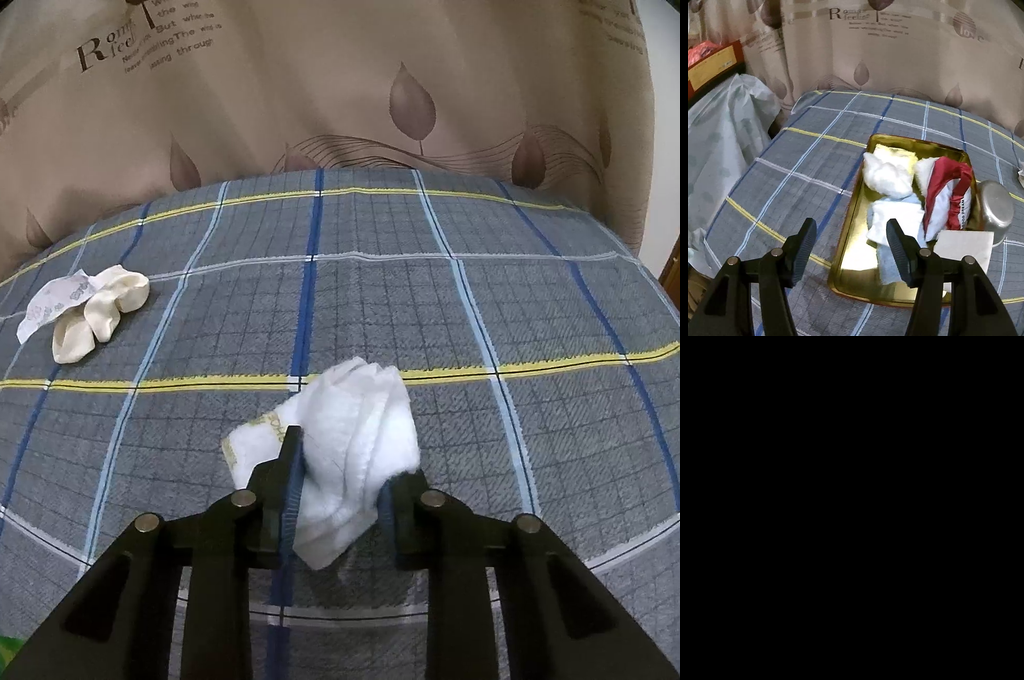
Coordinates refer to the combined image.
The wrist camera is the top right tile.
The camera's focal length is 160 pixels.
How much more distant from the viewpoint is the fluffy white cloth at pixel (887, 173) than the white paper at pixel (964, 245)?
Roughly 7.3cm

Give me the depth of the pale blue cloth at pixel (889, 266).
Roughly 14.4cm

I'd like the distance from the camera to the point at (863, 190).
Roughly 23.7cm

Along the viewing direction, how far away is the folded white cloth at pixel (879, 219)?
Roughly 16.9cm

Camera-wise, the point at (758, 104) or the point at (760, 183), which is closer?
The point at (760, 183)

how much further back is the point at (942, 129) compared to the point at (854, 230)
Roughly 13.6cm

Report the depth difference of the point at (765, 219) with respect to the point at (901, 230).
Roughly 11.6cm

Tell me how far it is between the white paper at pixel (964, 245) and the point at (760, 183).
Roughly 33.2cm

